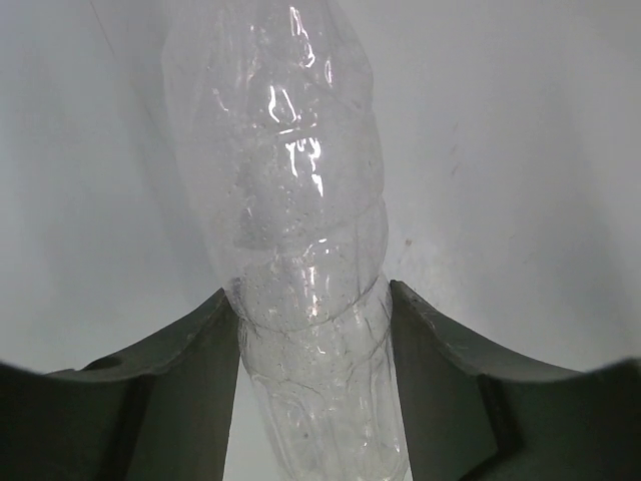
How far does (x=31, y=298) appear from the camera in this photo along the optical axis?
248mm

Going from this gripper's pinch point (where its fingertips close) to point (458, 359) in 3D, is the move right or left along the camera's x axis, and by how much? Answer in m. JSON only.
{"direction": "right", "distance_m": 0.029}

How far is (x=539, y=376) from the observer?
65 millimetres

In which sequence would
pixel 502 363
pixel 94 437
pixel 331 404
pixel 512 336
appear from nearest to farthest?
pixel 94 437 < pixel 502 363 < pixel 331 404 < pixel 512 336

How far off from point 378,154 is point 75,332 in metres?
0.23

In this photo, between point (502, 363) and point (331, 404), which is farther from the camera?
point (331, 404)

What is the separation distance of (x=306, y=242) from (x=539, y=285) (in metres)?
0.20

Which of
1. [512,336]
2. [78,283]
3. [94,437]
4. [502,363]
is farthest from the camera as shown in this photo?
[512,336]

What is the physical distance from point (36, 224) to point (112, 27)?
0.449 ft

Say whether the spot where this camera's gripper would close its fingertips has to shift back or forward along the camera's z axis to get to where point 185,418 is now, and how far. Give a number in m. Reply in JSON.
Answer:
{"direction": "back", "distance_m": 0.067}

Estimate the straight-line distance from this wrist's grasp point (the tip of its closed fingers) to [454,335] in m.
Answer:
0.06

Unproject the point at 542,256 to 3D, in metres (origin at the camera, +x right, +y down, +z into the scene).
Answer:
(0.153, 0.009, 0.272)

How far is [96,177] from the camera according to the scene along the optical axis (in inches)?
9.89

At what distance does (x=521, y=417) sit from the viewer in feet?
0.17

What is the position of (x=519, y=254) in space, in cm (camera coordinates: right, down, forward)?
(13.6, 0.7, 27.1)

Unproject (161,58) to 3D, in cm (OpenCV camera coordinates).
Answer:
(-10.6, -12.1, 25.4)

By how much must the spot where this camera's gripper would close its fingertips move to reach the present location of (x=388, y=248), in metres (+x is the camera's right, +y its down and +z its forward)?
(0.045, -0.015, 0.115)

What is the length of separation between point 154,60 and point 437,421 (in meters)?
0.27

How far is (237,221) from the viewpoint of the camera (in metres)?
0.15

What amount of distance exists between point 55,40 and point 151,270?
160 millimetres

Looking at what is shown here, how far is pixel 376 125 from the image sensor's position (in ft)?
0.86

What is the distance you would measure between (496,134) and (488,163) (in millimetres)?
21

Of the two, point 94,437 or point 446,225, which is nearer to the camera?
point 94,437

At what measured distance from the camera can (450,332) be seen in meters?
0.10

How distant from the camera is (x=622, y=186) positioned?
10.83 inches

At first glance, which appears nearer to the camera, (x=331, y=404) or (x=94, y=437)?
(x=94, y=437)

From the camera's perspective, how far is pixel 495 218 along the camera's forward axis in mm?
269
